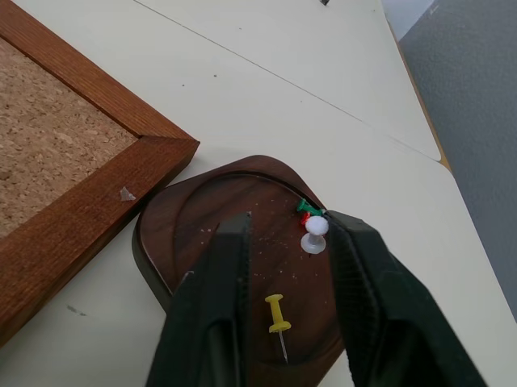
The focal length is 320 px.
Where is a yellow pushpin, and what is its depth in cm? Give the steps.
Pixel: (279, 317)
Opposite edges: (275, 295), (283, 357)
Size in pixels = √((283 - 275)² + (357 - 295)²) = 63 px
True size ≈ 2.2 cm
Distance from the camera = focal length × true size / size in pixels = 320 × 2.2 / 63 = 11.2 cm
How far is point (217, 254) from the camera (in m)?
0.073
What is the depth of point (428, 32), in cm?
53.1
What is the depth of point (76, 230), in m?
0.098
